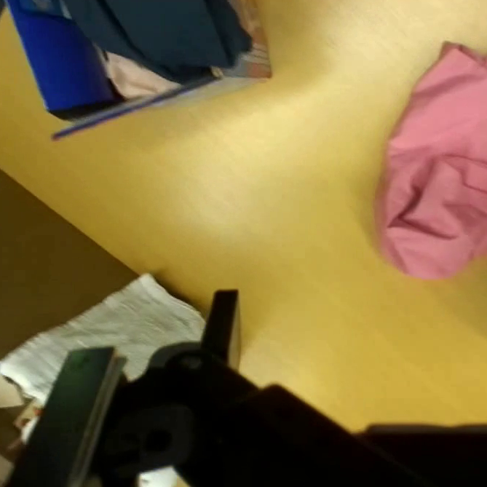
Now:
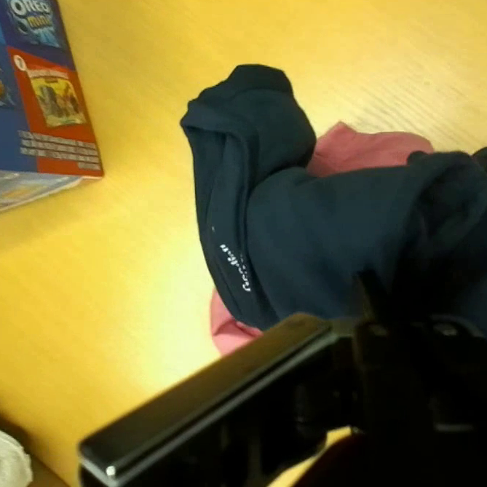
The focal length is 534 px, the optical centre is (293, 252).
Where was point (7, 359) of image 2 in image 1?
[170, 238]
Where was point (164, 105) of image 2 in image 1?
[332, 10]
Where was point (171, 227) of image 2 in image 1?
[331, 127]
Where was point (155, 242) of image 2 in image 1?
[315, 140]
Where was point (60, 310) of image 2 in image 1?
[221, 198]
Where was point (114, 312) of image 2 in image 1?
[273, 201]
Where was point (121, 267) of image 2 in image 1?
[281, 161]
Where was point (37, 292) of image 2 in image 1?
[200, 181]
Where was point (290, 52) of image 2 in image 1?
out of view
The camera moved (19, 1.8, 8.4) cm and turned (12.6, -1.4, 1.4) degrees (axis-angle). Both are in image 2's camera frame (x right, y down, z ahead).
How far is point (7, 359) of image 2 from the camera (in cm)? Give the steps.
Same point in image 1: (170, 238)
Lens distortion: small
With the camera's turn undone = (170, 238) rotated by (-12.6, 1.4, -1.4) degrees = (183, 359)
Shift in x = 183 - 7 = 176 px
Pixels from centre = 183 - 293 = -110 px
Depth = (focal length * move right - pixels from centre * move ahead) / shift = (534 * 19 - (-110) * 8.4) / 176 = (10146 - (-924)) / 176 = 11070 / 176 = 62.9 cm
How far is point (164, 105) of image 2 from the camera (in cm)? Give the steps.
Same point in image 1: (332, 10)
Lens distortion: small
With the camera's turn undone = (332, 10) rotated by (-12.6, 1.4, -1.4) degrees = (338, 139)
Shift in x = 338 - 164 = 174 px
Pixels from centre = 338 - 293 = 45 px
Depth = (focal length * move right - pixels from centre * move ahead) / shift = (534 * 19 - 45 * 8.4) / 174 = (10146 - 378) / 174 = 9768 / 174 = 56.1 cm
